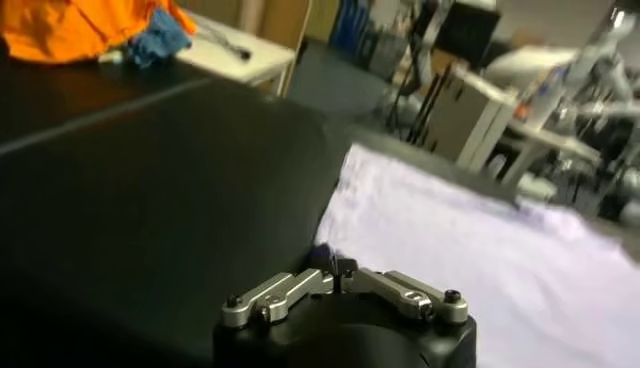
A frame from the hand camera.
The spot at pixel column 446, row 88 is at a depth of 1.86 metres.
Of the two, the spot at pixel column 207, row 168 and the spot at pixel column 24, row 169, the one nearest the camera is the spot at pixel column 24, row 169.
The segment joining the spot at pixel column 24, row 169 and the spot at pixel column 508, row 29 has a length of 7.57 metres.
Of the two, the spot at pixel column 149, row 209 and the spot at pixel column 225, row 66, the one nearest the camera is the spot at pixel column 149, row 209.
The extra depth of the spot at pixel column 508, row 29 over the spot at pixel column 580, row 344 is 5.80 metres.
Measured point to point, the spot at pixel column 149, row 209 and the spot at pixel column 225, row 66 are 0.59 metres apart.
